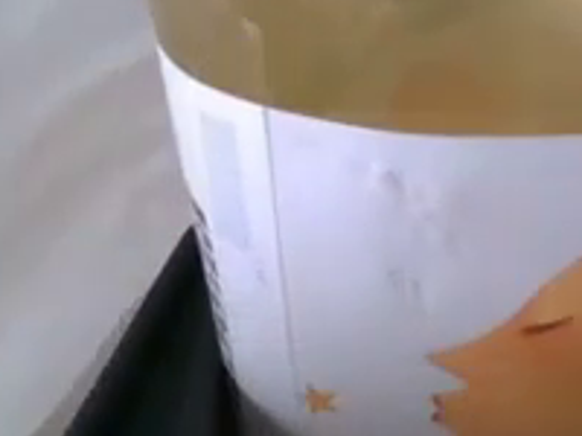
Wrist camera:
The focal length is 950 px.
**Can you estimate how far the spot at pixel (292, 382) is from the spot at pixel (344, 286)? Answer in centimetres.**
Somewhere around 1.4 centimetres.

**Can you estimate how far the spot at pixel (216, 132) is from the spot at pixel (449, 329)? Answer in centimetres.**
Somewhere around 2.4 centimetres.

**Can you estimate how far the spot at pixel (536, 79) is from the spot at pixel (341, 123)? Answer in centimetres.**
Somewhere around 1.4 centimetres.

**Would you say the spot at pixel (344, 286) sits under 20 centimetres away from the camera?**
yep

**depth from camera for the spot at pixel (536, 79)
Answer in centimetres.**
The camera is 6.6 centimetres from the spot at pixel (536, 79).

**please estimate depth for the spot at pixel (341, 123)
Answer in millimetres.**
Roughly 69 millimetres.

